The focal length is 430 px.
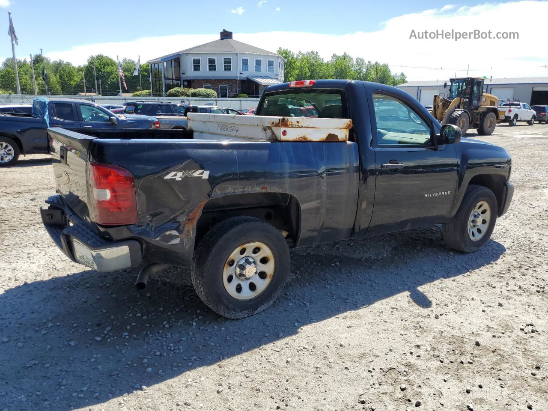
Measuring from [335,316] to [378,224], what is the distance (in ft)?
3.59

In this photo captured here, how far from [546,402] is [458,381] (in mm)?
514

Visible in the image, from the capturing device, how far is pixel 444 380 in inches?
115

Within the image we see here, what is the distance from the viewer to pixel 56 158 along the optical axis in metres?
3.87

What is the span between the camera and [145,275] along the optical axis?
10.8 ft

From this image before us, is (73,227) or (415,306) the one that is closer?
(73,227)

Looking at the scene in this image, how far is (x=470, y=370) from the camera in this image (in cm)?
302

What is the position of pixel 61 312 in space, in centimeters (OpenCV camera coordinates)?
(-181, 91, 366)

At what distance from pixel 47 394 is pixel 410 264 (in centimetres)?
381

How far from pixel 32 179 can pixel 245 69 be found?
43.1 meters

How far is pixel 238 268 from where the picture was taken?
3.51 m

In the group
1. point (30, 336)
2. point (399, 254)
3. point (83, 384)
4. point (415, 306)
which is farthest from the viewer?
point (399, 254)

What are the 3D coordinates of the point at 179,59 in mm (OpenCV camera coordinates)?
(-10996, -16953, 49812)

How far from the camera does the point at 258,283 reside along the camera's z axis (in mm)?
3639

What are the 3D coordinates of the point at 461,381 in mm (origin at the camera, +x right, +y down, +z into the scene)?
(1268, 1190, 2902)

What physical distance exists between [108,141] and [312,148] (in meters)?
1.65

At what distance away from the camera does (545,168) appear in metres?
12.3

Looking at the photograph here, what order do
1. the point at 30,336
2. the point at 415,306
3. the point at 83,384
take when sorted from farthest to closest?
the point at 415,306, the point at 30,336, the point at 83,384

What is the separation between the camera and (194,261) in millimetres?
3395

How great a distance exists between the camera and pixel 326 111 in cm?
437

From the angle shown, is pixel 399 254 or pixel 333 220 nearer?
pixel 333 220

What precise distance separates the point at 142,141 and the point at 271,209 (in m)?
1.47

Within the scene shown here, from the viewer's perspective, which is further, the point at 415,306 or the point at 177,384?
the point at 415,306
